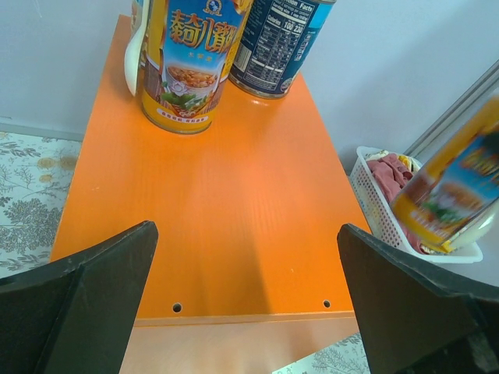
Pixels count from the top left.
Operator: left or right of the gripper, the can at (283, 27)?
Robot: Right
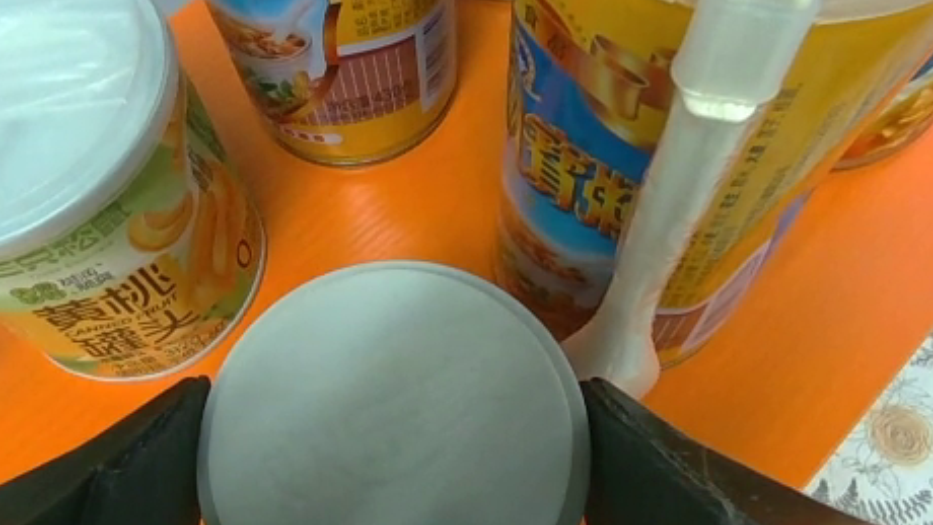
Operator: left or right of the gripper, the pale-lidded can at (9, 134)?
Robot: Left
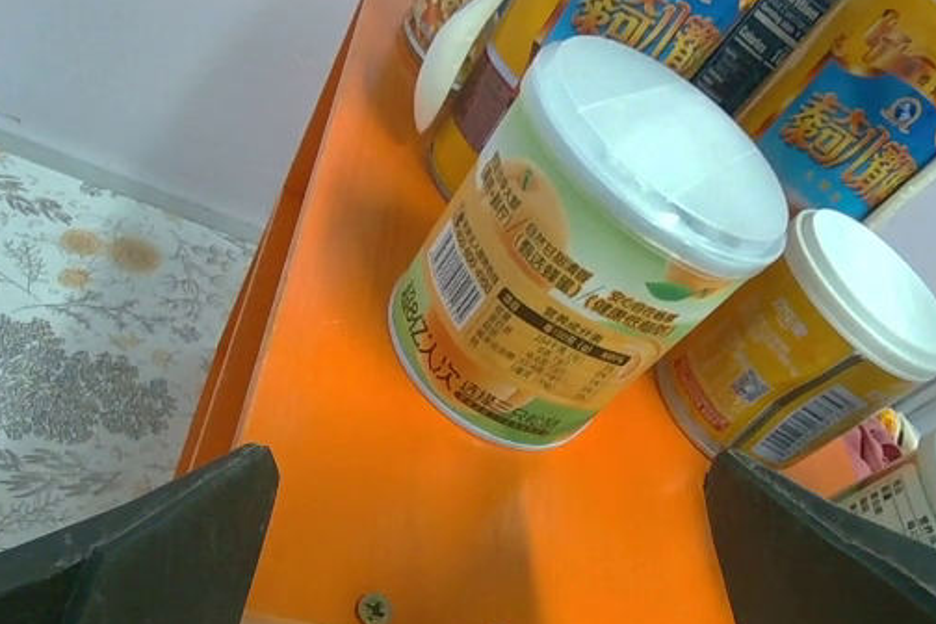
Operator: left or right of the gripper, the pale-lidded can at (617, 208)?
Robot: Right
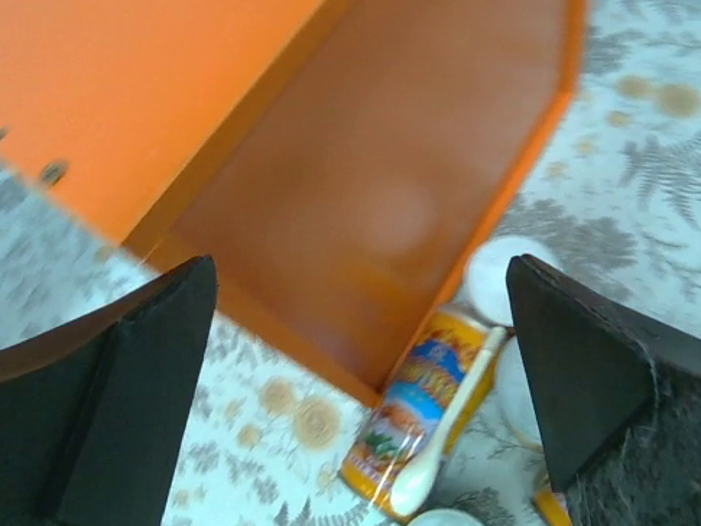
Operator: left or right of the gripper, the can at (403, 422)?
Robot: Right
